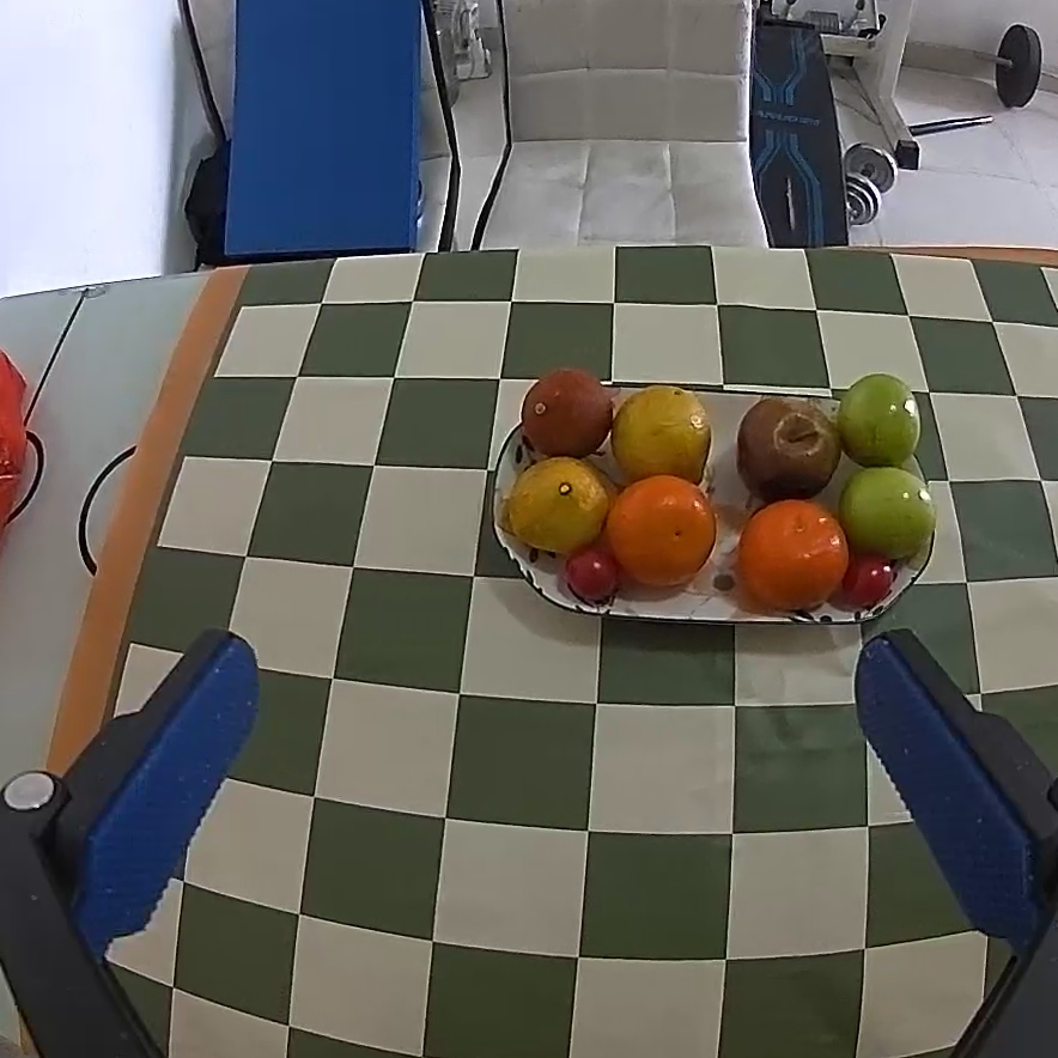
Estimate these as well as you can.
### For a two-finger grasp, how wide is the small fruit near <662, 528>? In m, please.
About 0.062 meters.

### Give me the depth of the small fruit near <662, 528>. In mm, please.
It's 391 millimeters away.

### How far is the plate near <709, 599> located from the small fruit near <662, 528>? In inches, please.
My estimate is 2.3 inches.

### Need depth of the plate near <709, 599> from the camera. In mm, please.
Estimated at 412 millimeters.

